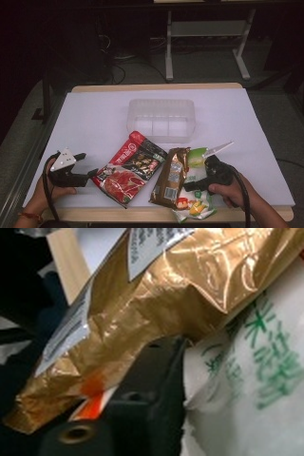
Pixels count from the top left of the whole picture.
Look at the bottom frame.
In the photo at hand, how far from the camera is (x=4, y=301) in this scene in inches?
17.50

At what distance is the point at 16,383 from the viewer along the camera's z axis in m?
0.29

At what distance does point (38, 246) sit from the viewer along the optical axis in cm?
44.7

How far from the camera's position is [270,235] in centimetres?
7.1

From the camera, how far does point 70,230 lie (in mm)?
276

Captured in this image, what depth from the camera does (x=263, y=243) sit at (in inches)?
2.83

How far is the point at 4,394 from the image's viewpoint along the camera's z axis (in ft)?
0.91
